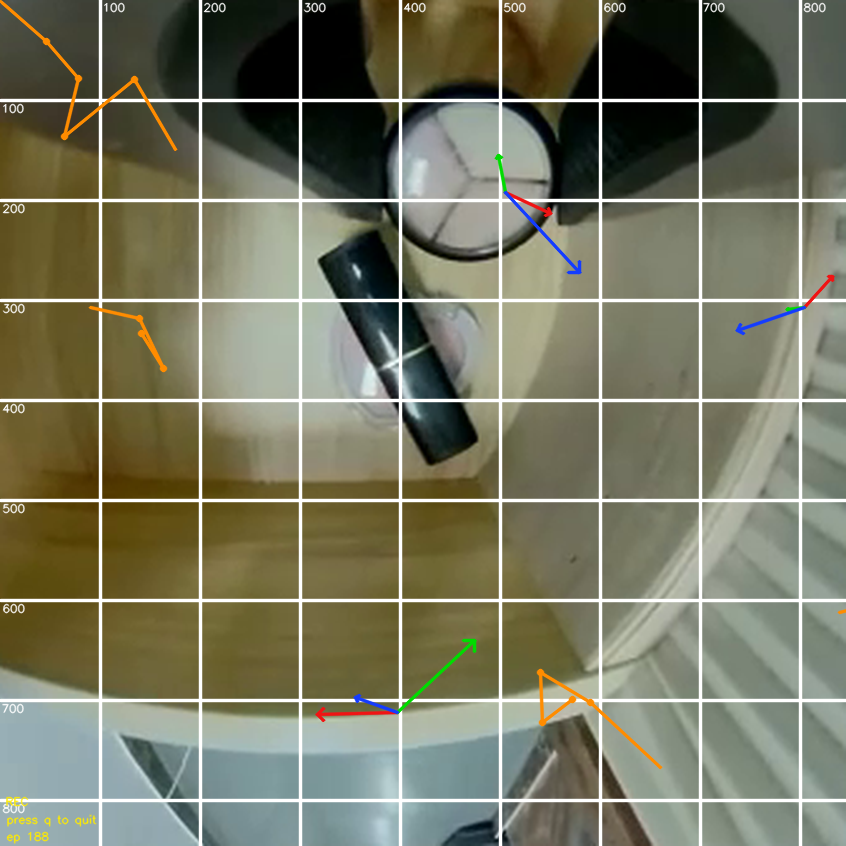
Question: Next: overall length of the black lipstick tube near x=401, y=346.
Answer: Approximately 0.080 m

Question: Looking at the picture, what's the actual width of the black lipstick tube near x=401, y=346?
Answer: Approximately 0.020 m

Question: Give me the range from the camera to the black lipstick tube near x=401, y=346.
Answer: Approximately 0.120 m

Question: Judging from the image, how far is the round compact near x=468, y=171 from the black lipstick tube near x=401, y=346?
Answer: Approximately 0.056 m

